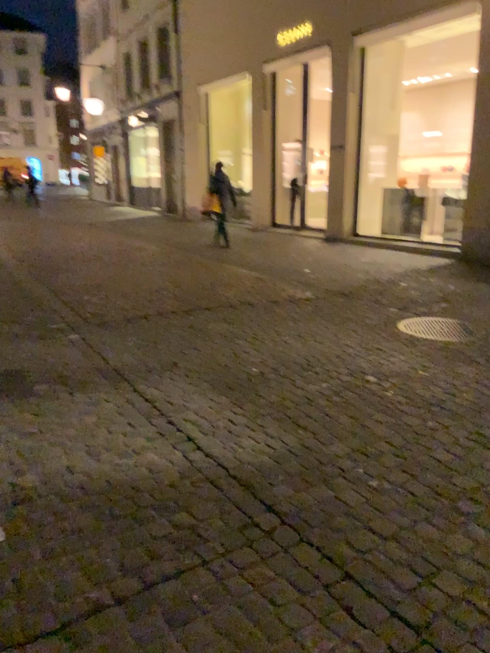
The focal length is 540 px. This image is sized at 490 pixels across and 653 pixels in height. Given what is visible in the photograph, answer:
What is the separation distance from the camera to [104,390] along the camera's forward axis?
131 inches

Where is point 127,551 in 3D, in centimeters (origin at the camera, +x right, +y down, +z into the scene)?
(-40, 80, 188)

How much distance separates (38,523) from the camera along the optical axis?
6.64 ft

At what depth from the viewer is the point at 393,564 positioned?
6.02ft

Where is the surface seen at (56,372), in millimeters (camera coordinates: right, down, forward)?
(-1244, 352, 3605)

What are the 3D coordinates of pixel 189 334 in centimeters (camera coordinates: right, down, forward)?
(-45, 12, 441)

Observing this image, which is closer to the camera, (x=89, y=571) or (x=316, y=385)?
(x=89, y=571)

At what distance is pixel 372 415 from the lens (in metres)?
2.93

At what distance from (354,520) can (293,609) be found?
514 mm

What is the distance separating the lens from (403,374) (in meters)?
3.51

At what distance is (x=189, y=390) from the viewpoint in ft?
10.9

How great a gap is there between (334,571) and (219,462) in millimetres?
835

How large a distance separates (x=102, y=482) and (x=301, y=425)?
1.05m

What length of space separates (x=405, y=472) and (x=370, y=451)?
8.7 inches

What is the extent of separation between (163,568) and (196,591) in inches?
6.1

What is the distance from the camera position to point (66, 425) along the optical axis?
9.34 ft

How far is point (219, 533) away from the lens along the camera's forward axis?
6.54ft

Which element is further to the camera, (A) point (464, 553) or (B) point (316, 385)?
(B) point (316, 385)

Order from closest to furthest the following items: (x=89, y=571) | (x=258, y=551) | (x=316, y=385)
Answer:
1. (x=89, y=571)
2. (x=258, y=551)
3. (x=316, y=385)

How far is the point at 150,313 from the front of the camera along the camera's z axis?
4965 mm

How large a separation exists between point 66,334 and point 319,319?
217 cm

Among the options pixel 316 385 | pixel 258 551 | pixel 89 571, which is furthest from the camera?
pixel 316 385
